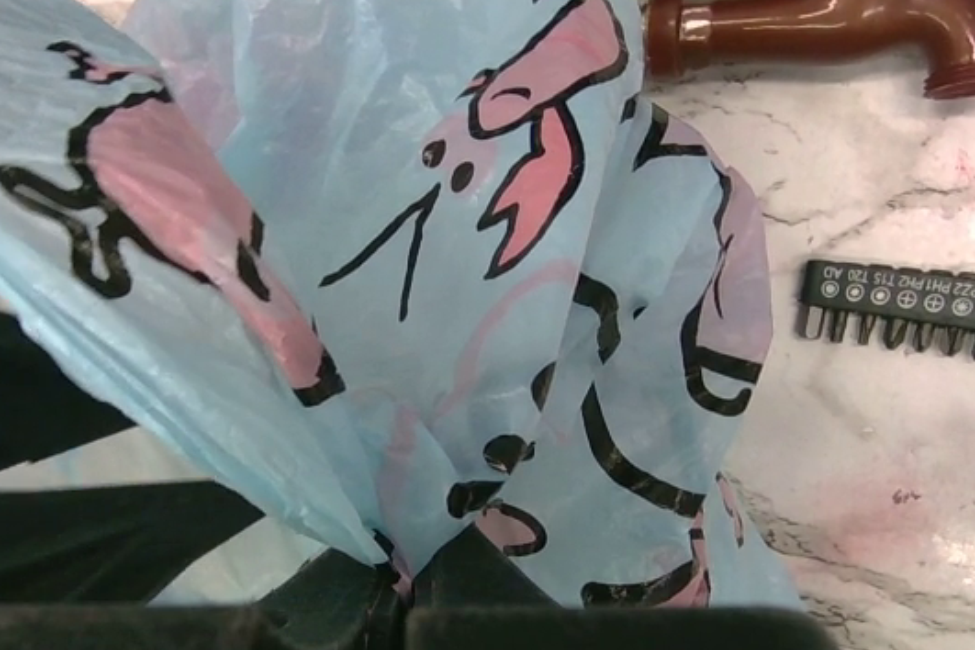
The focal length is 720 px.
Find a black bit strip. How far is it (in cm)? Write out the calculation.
Location: (920, 307)
Edge pixels: (915, 350), (926, 270)
Apparent span = sqrt((926 - 915)^2 + (350 - 270)^2) = 81 px
True span ≈ 2.3 cm
Depth = focal length * true span / apparent span = 720 * 2.3 / 81 = 20.4 cm
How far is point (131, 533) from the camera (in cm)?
16.4
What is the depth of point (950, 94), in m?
0.198
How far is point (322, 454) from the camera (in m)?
0.092
